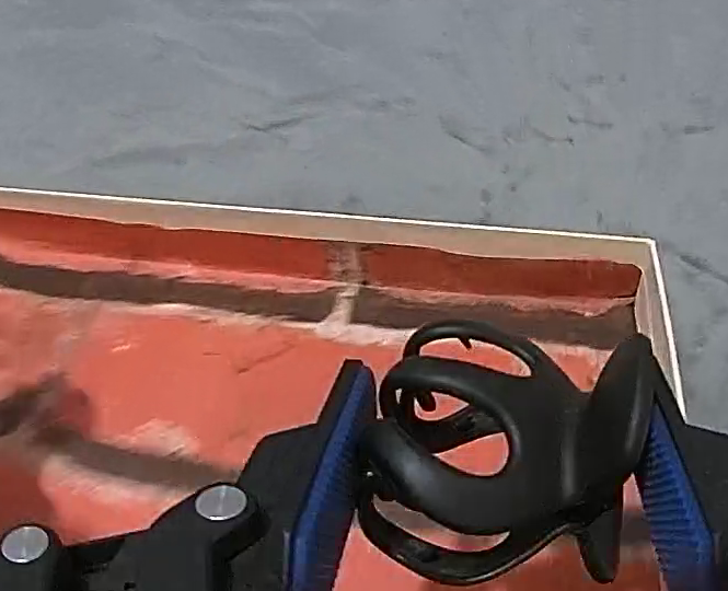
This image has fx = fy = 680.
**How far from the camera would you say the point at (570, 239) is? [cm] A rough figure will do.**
24 cm.

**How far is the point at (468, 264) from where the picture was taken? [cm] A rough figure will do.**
It's roughly 26 cm from the lens.

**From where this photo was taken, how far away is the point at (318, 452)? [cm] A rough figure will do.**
9 cm from the camera.

